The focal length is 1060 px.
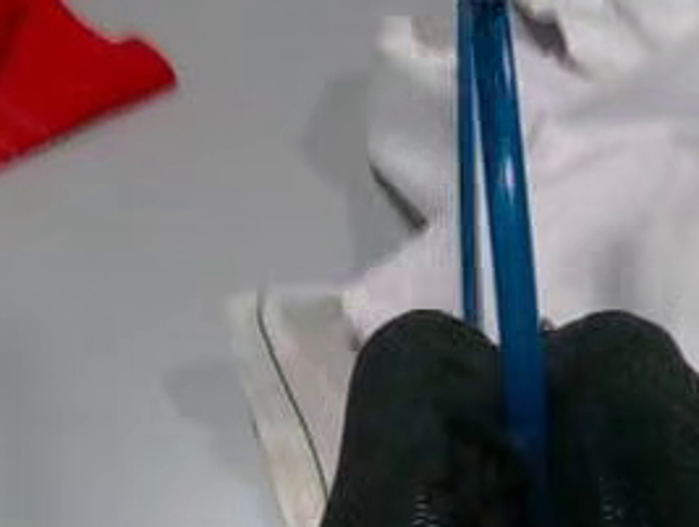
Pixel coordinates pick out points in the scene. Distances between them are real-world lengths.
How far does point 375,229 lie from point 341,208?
0.65 inches

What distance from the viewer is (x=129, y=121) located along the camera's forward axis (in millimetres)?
397

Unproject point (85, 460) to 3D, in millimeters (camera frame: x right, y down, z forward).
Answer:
(-65, 49, 269)

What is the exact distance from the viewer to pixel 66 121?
396 millimetres

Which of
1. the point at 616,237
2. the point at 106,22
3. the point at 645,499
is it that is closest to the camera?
the point at 645,499

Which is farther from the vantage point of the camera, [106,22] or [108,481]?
[106,22]

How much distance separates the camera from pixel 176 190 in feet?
1.188

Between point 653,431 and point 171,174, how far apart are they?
0.310m

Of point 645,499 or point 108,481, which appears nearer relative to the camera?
point 645,499

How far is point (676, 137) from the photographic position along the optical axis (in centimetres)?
27.4

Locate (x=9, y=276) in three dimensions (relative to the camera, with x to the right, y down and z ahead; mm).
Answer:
(-102, 4, 331)

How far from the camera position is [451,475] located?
70 millimetres

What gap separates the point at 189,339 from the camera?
0.985 feet

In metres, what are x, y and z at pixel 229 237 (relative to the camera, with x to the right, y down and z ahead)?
(-0.037, -0.008, 0.338)

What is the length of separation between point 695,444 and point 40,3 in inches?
17.07

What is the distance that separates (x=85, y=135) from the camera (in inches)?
15.43

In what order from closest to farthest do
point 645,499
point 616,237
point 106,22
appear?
point 645,499, point 616,237, point 106,22

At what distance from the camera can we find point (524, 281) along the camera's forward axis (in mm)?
88

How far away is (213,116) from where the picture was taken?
0.397 metres

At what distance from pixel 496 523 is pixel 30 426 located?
0.232 m

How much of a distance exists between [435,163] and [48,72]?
177 mm

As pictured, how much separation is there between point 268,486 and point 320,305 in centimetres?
5.8
